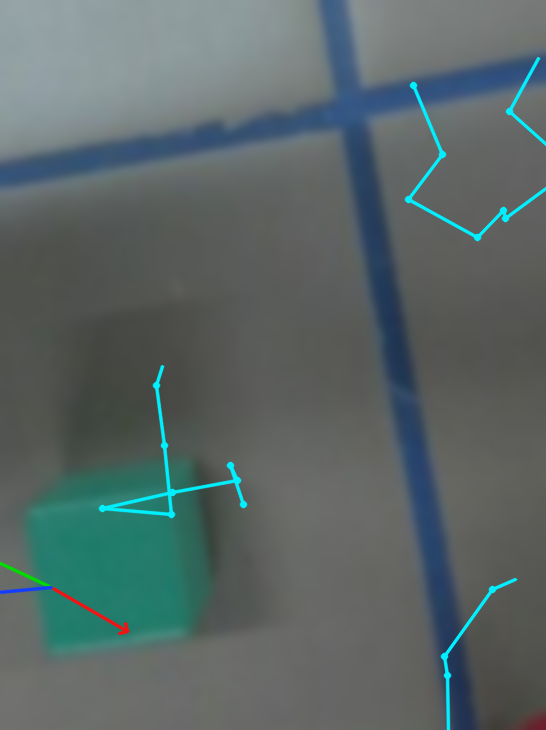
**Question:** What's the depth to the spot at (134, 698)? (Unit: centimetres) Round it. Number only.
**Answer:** 49

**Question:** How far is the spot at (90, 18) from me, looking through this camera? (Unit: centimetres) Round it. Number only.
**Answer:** 45

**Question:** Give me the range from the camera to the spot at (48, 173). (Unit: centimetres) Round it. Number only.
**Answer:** 46

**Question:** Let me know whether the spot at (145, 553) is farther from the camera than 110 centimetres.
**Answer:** nope

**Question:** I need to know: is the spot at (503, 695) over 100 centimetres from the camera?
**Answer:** nope

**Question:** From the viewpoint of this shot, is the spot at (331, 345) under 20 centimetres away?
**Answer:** nope

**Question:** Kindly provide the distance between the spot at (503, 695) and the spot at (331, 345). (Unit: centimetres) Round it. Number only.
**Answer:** 14

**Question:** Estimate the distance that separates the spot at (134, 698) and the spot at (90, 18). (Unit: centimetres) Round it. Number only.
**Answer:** 25

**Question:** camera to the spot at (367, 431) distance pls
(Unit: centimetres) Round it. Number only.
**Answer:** 47

